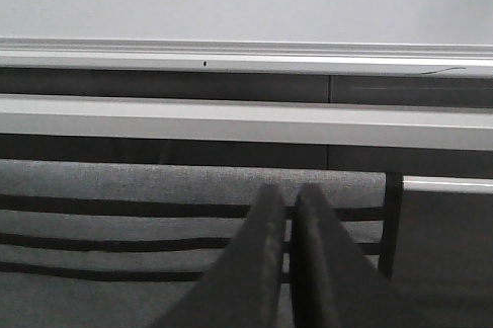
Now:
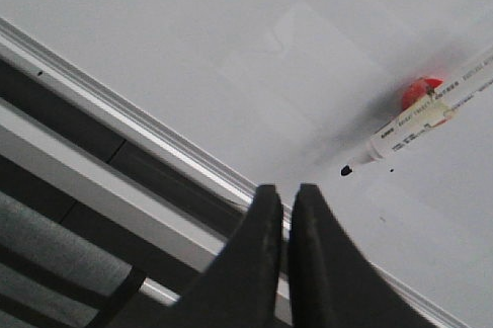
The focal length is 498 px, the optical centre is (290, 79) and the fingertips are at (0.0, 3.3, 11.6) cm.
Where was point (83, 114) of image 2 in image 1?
[273, 75]
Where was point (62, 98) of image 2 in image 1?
[242, 72]
